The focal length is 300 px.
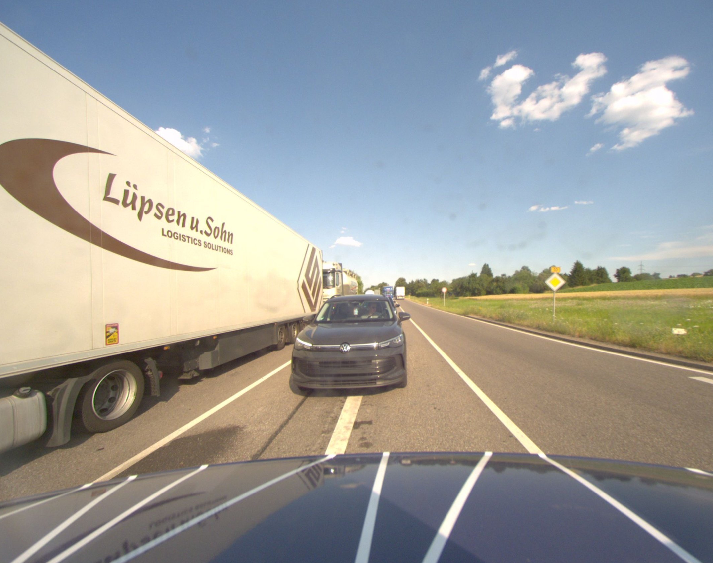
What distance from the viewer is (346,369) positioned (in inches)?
163

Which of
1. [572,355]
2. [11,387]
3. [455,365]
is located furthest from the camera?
[572,355]

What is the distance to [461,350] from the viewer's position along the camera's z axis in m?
8.69

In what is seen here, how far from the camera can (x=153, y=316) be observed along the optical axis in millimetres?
4553

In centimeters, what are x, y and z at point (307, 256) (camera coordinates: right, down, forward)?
(-190, -97, 1258)

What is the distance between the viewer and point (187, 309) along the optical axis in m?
5.29

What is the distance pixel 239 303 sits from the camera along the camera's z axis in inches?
273

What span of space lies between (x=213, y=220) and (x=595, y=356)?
365 inches

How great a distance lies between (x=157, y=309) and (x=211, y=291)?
1336 millimetres

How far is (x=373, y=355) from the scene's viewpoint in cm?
430

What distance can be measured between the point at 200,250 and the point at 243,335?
2333mm

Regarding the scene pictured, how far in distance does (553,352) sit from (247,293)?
819cm

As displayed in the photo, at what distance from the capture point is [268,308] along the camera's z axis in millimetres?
8563

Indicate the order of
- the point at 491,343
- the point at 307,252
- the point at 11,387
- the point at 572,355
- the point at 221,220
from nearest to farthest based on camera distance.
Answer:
the point at 11,387 < the point at 221,220 < the point at 572,355 < the point at 491,343 < the point at 307,252

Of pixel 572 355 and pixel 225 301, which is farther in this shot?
pixel 572 355

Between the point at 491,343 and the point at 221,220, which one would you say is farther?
the point at 491,343

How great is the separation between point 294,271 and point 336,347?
22.6 feet

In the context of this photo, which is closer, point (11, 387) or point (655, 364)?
point (11, 387)

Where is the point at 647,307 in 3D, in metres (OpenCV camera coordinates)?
(17.02, 1.49, 16.01)

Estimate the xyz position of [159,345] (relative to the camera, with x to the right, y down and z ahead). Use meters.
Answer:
(-2.83, 0.93, 4.65)

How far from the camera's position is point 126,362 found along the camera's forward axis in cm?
414

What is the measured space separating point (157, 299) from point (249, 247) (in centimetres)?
312

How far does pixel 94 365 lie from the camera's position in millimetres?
3713
